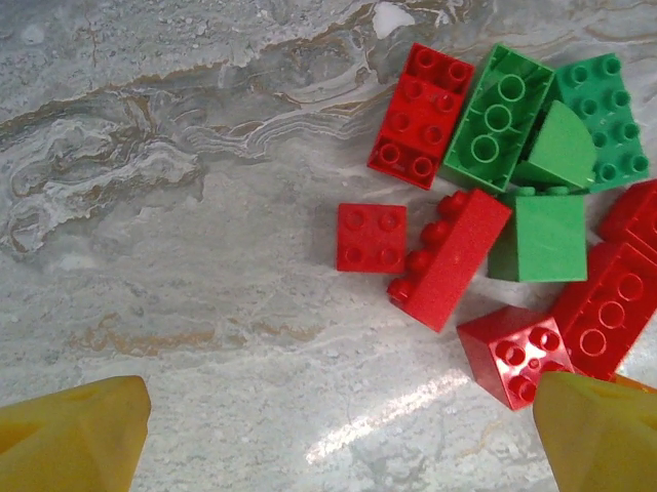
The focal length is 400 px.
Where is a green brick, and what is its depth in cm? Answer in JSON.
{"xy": [589, 86], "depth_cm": 19.2}
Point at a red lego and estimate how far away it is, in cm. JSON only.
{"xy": [457, 241], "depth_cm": 17.6}
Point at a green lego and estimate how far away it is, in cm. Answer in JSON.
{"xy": [491, 133], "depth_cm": 18.9}
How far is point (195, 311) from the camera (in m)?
0.200
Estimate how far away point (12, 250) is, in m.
0.196
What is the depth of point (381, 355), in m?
0.204
